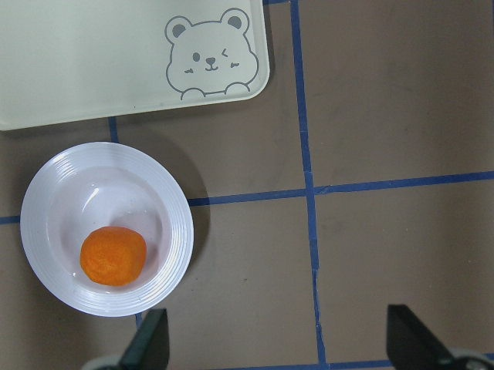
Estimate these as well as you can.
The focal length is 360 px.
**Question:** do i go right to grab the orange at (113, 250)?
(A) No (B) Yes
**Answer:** A

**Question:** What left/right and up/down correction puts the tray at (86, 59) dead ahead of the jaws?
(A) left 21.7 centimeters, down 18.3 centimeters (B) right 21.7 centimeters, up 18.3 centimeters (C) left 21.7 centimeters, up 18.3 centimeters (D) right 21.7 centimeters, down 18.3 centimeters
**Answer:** C

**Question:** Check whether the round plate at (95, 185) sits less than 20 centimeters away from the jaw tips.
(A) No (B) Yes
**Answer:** A

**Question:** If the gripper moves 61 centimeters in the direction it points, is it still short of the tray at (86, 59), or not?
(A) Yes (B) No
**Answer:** B

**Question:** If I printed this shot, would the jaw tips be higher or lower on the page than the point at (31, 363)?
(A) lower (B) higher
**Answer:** B

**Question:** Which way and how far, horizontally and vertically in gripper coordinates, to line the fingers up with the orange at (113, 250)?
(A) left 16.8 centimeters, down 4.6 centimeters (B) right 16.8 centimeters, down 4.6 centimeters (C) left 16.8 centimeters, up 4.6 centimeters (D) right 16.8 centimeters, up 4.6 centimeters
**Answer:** A

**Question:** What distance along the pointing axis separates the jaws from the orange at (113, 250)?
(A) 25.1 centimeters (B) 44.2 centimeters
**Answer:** A

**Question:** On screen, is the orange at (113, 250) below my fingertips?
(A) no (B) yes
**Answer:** A

